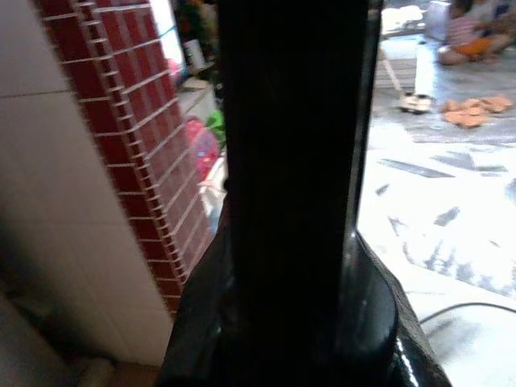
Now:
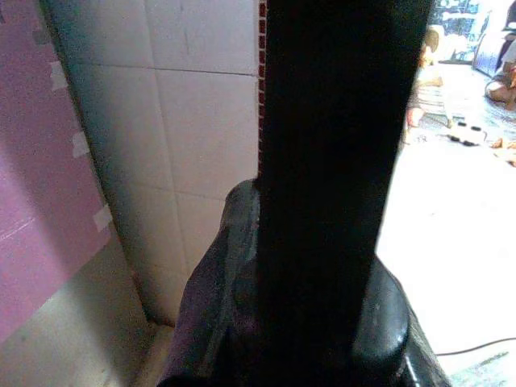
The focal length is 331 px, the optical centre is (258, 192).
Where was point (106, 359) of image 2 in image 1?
out of view
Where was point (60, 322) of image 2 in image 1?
out of view
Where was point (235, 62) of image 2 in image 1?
[40, 81]
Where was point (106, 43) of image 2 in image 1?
out of view
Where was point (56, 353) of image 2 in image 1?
out of view
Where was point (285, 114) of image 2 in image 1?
on the gripper
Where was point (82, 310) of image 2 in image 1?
out of view
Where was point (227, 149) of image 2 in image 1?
[74, 173]
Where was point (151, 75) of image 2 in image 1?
out of view
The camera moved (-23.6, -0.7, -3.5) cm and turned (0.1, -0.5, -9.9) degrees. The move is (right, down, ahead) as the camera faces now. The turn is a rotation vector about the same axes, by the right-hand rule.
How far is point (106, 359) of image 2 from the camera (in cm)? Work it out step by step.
In image 1: out of view, so can't triangulate
Depth ≈ 65.9 cm
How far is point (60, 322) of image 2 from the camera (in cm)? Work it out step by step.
In image 1: out of view, so can't triangulate
Depth ≈ 51.9 cm
